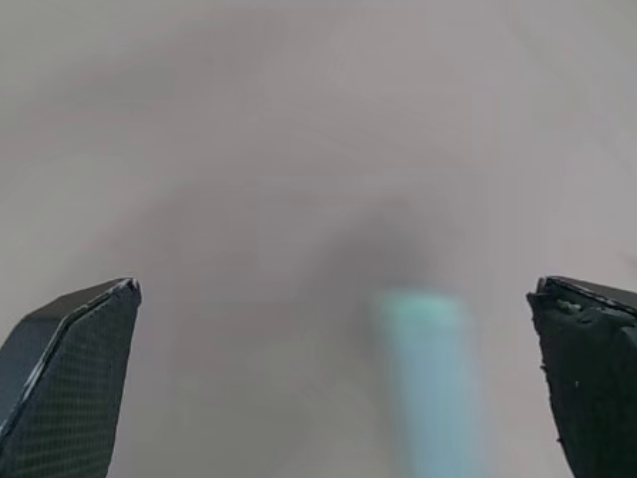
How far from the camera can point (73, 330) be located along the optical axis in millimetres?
70

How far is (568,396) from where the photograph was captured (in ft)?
0.295

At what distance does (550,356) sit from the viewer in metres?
0.095

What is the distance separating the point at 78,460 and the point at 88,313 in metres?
0.019

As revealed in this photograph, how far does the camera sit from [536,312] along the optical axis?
0.326 ft

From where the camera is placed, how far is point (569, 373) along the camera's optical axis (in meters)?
0.089

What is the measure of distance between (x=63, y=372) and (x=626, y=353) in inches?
2.78

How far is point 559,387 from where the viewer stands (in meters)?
0.093

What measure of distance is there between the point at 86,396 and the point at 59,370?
0.011 m

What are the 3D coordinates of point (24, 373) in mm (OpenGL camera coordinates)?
(-33, -15, -61)

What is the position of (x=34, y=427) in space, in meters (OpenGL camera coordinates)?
(-0.032, -0.021, -0.060)

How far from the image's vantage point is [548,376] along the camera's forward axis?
98 mm

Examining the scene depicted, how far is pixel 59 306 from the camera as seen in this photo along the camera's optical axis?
0.078 metres

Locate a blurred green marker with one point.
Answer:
(445,444)
